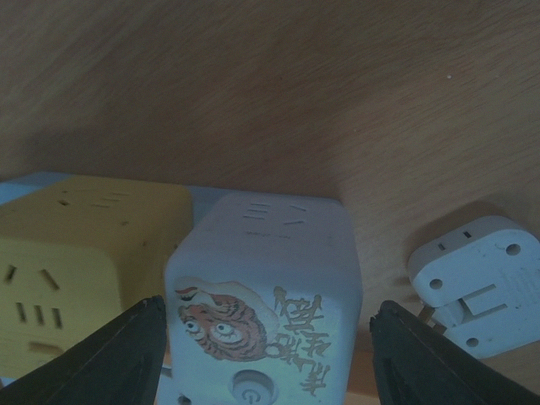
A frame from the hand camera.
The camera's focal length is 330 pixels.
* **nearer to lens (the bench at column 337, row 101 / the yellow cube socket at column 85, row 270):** the yellow cube socket
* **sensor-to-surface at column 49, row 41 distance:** 16 cm
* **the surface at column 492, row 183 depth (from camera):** 15 cm
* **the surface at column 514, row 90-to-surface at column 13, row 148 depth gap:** 4 cm
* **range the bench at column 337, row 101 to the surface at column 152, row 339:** 12 cm
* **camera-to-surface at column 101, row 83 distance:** 16 cm
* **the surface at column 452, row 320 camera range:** 16 cm
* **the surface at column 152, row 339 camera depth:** 8 cm
